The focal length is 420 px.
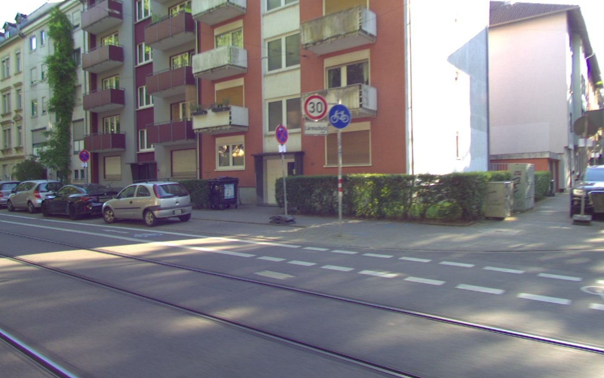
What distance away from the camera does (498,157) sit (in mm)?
27217

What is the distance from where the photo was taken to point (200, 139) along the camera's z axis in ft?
72.3

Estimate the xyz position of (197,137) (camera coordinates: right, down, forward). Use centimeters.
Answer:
(-521, -250, 2061)

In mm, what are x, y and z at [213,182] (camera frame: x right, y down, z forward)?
(-3758, -272, 17637)

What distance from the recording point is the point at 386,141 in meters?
16.1

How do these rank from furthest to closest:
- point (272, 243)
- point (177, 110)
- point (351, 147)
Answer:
point (177, 110)
point (351, 147)
point (272, 243)

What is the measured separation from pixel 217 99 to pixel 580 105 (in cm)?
2880

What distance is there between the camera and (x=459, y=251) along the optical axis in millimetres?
8749

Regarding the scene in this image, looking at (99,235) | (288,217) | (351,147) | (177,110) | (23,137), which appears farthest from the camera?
(23,137)

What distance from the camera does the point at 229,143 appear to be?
20858 millimetres

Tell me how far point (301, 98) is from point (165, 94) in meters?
8.95

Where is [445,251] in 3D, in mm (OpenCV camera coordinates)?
(2817, 1192, 8764)

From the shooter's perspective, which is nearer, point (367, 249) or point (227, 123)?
point (367, 249)

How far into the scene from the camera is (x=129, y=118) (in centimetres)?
2684

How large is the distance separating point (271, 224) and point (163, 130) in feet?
39.6

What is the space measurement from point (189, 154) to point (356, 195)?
1294 centimetres

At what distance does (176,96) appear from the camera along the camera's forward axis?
76.2ft

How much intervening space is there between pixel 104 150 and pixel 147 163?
334cm

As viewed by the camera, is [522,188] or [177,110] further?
[177,110]

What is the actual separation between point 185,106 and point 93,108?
974 cm

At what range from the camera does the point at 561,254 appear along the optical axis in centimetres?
844

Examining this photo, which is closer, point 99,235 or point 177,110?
point 99,235

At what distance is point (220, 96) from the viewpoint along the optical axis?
2123 centimetres
